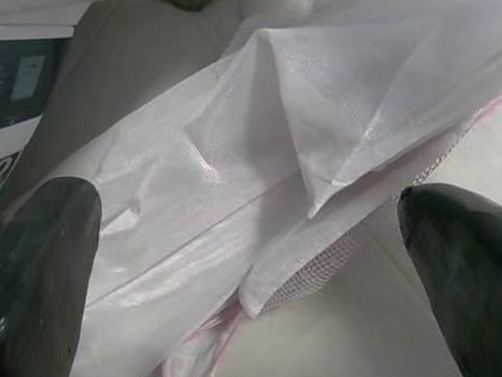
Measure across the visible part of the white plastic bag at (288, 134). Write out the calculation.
Physical size ≈ 15.1 cm
Endpoints: (224, 58), (361, 219)
Size in pixels = sqrt((361 - 224)^2 + (219 - 58)^2) = 211 px
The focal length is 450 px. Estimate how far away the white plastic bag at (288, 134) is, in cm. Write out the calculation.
Distance = focal length * physical size / size in pixels = 450 * 15.1 / 211 = 32.2 cm
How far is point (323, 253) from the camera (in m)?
0.350
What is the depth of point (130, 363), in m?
0.383
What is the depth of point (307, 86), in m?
0.259
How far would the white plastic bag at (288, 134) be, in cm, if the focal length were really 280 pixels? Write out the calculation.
Distance = focal length * physical size / size in pixels = 280 * 15.1 / 211 = 20.0 cm
